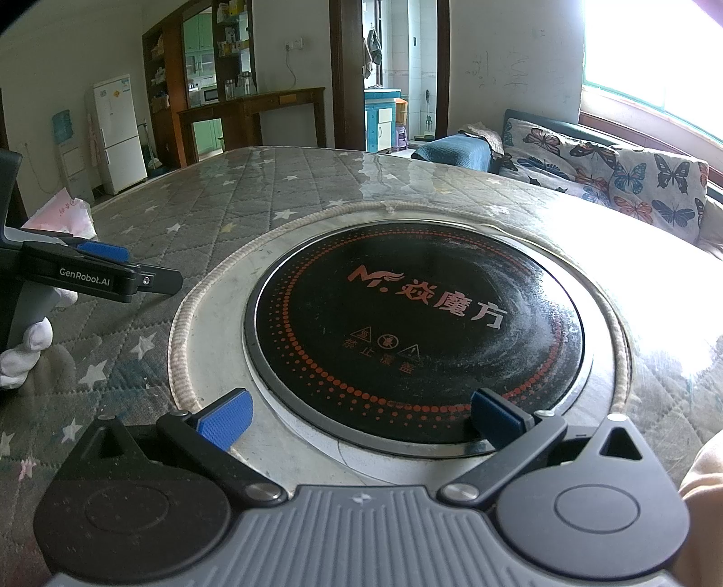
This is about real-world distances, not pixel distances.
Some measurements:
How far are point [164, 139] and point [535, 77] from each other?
13.5 ft.
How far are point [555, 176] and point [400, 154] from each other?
7.2 ft.
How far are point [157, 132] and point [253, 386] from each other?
15.5 ft.
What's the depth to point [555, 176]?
4.1 ft.
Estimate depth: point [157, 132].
10.8 ft.
